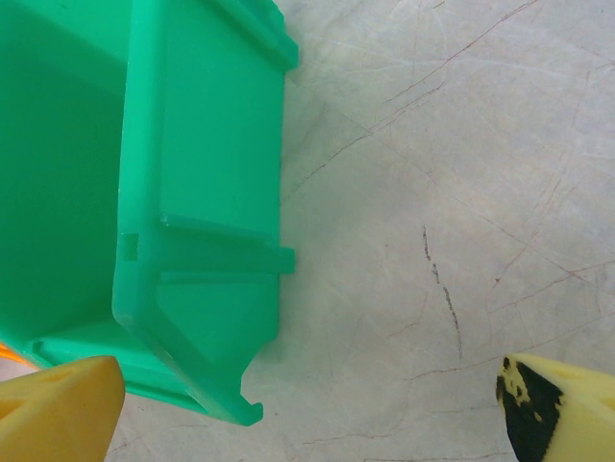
At what distance from the camera does the green bin at (193, 192) appear in cm?

10.9 cm, roughly.

Give the depth of pixel (291, 233) relative to the camera. Use cm.

16.1 cm.

Not the pixel distance, the real one: how far is pixel (534, 285) from pixel (291, 233) in cm?

Around 9.0 cm, point to point.

Tell me if pixel (383, 218) is beyond 8 cm from the camera. Yes or no?

Yes

